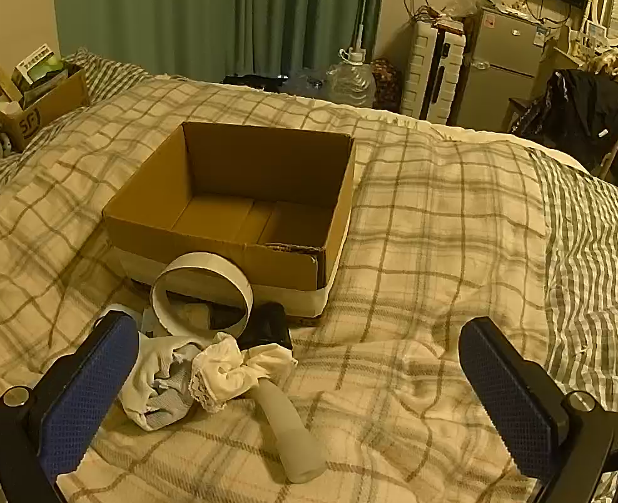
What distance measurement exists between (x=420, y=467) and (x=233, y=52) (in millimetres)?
1863

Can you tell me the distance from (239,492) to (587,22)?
2384 mm

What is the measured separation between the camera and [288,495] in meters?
0.200

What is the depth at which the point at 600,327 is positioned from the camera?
0.346m

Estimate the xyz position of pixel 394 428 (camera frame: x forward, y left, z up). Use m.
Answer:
(0.251, -0.061, -0.128)

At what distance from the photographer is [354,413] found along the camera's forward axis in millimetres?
255

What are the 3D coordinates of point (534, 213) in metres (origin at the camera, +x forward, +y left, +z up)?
(0.408, -0.274, 0.038)

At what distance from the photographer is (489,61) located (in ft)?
5.000

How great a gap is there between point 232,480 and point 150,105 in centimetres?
54.4

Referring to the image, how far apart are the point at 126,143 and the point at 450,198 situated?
0.425 m

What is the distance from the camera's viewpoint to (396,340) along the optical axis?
0.310m

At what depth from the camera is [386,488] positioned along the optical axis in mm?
213

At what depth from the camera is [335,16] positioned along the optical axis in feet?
5.848

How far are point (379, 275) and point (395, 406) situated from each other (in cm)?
13.1

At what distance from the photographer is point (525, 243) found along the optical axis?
0.382m

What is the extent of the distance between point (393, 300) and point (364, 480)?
0.548 feet

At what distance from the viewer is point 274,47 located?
1741mm

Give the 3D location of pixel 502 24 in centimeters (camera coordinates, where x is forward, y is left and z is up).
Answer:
(138.7, -91.5, 101.5)

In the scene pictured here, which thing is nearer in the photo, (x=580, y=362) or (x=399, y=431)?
(x=399, y=431)
